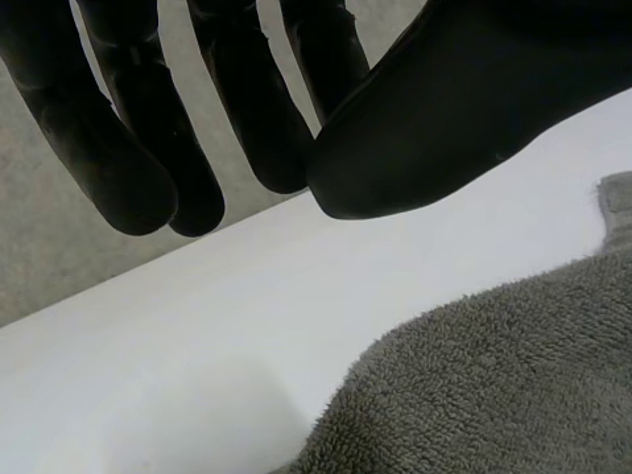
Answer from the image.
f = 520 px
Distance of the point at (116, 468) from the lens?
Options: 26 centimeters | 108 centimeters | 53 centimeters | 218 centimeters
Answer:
26 centimeters
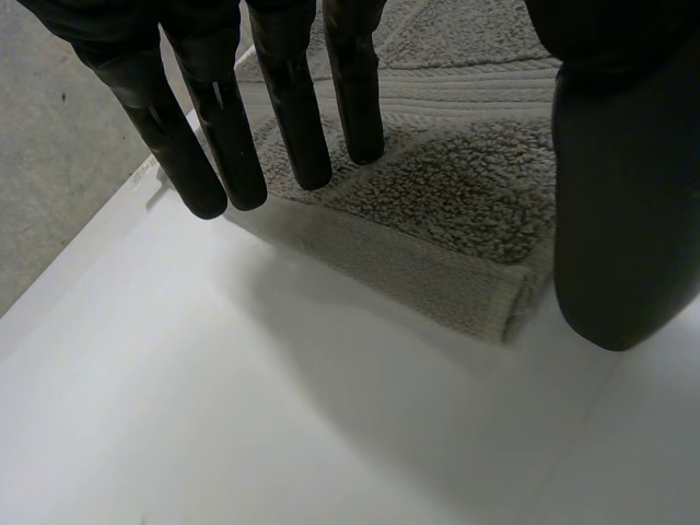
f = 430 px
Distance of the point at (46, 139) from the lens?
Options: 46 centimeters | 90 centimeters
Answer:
46 centimeters
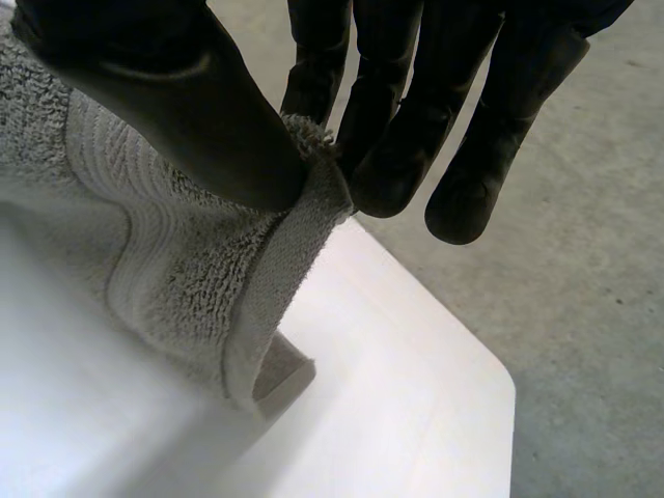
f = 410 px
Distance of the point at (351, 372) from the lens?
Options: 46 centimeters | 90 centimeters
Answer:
46 centimeters
